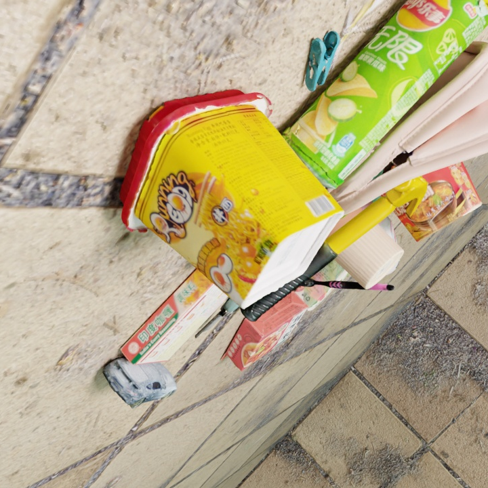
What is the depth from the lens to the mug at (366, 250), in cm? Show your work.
Edges: (340, 221), (392, 272)
Actual span across the view ≈ 10.7 cm
Span in the image = √((392 − 340)² + (272 − 221)²) = 73 px
Focal length ≈ 620 px
Distance from the camera = focal length × actual span ÷ span in the image = 620 × 10.7 ÷ 73 = 90.9 cm
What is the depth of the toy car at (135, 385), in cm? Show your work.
Edges: (106, 379), (174, 379)
Actual span across the view ≈ 7.8 cm
Span in the image = 174 − 106 = 68 px
Distance from the camera = focal length × actual span ÷ span in the image = 620 × 7.8 ÷ 68 = 71.1 cm
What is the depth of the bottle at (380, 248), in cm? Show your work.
Edges: (377, 220), (377, 283)
Actual span across the view ≈ 10.4 cm
Span in the image = 283 − 220 = 63 px
Distance from the camera = focal length × actual span ÷ span in the image = 620 × 10.4 ÷ 63 = 102.3 cm
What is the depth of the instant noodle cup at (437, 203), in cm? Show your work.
Edges: (399, 220), (471, 180)
Actual span across the view ≈ 11.8 cm
Span in the image = √((471 − 399)² + (220 − 180)²) = 82 px
Distance from the camera = focal length × actual span ÷ span in the image = 620 × 11.8 ÷ 82 = 89.2 cm
